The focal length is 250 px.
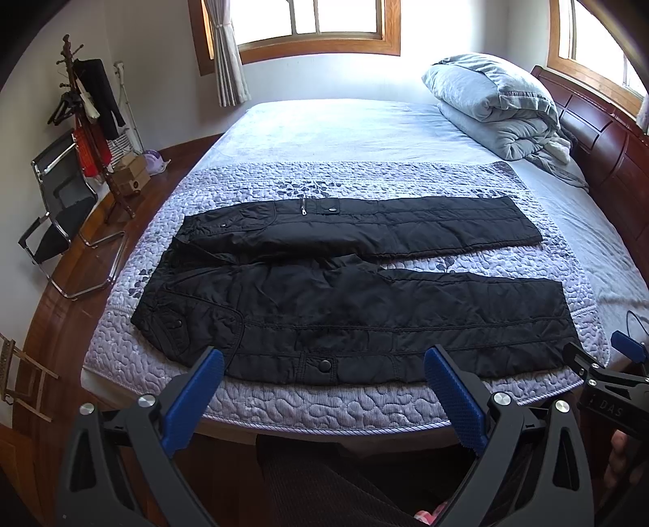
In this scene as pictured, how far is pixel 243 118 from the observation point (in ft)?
3.850

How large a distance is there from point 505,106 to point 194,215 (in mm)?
1268

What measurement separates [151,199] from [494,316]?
90.24 inches

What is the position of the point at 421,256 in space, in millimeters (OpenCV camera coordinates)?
(200, -39, 484)

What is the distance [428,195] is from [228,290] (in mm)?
575

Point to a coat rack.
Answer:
[85,123]

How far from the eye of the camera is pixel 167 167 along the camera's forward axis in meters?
1.996

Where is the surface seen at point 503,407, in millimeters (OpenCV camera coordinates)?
(63, 46, 61)

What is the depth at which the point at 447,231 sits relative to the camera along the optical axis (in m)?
0.509

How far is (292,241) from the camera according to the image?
468mm

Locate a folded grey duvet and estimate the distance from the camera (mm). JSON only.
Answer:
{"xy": [495, 106], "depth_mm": 704}

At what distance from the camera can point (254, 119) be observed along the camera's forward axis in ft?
3.748

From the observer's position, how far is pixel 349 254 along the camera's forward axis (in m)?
0.444

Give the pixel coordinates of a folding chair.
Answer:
(57, 210)

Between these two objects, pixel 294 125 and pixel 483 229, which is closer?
pixel 483 229

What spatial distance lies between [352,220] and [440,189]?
1.129 ft

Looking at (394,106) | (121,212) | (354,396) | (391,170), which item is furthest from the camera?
(121,212)

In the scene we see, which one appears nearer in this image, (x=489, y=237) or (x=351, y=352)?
(x=351, y=352)

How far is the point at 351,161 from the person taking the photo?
0.789 meters

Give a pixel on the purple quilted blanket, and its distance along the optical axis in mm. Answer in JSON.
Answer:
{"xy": [324, 402], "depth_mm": 325}

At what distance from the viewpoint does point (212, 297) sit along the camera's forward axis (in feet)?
1.382
